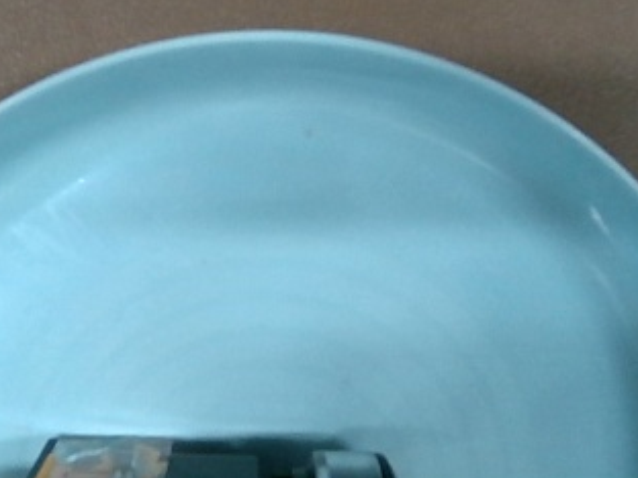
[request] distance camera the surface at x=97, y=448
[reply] 15 cm or so.
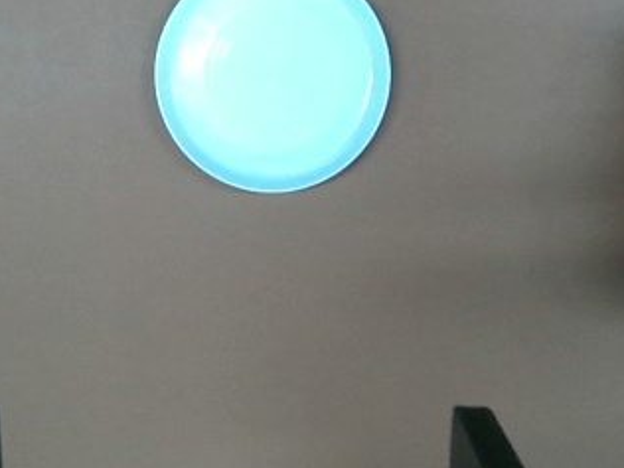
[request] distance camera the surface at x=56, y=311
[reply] 64 cm or so.
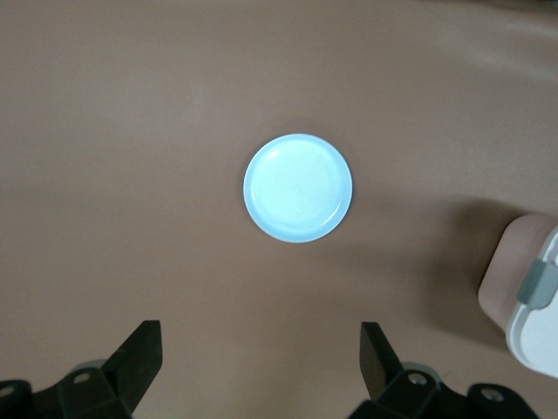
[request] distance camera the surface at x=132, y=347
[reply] 12 cm or so.
